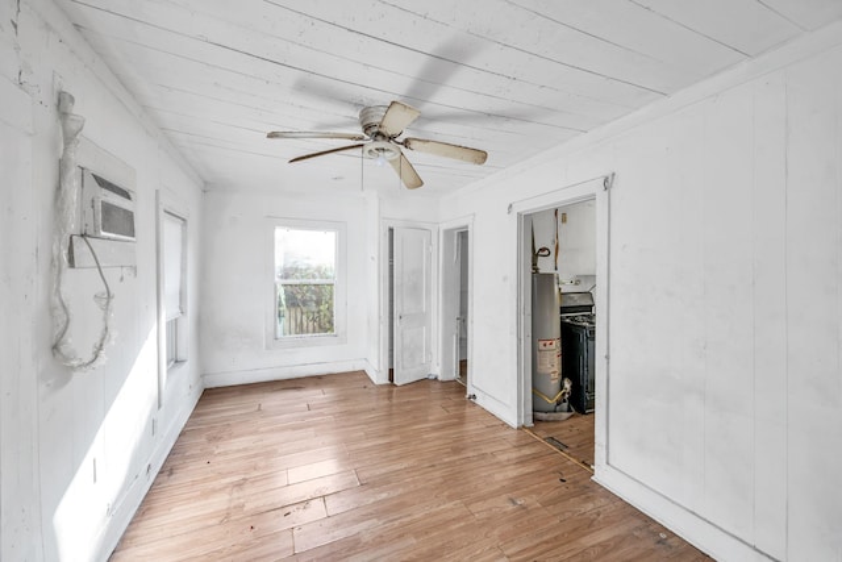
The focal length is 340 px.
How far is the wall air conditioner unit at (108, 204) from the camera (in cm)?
158.0
